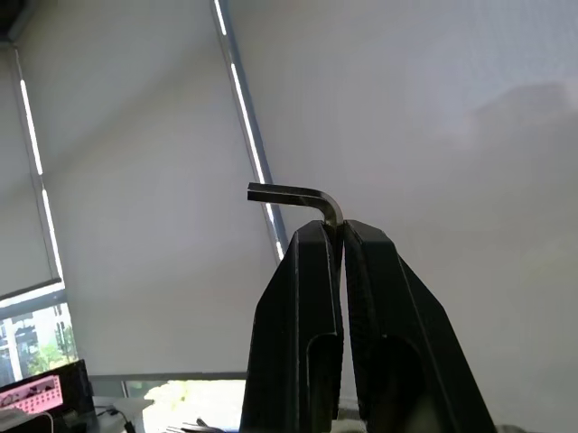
Please tell me whether the spot at (431, 173) or the loose hex key at (299, 194) is farther from the camera. Answer: The spot at (431, 173).
How distant is the loose hex key at (299, 194) from the spot at (429, 69)? In meters, please. Answer: 0.591 m.
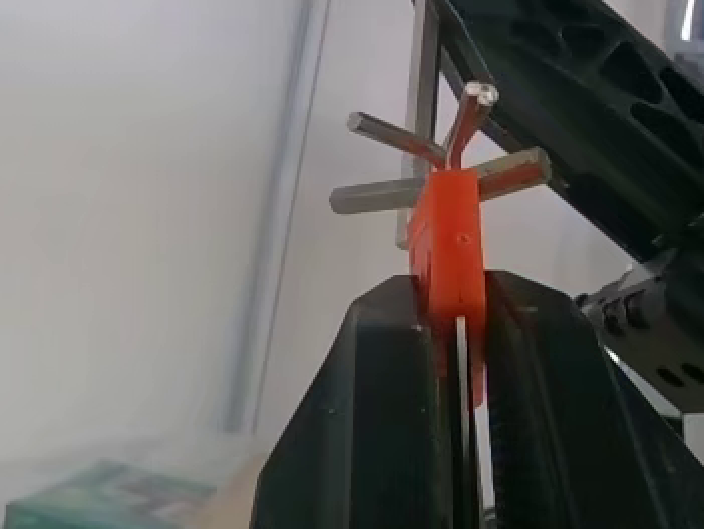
Please tell me whether the spot at (640, 89) or the orange-red hex key holder at (442, 245) is farther from the camera. Answer: The spot at (640, 89).
How distant is the orange-red hex key holder at (442, 245) from the spot at (131, 487)? In meters, please. Answer: 0.597 m.
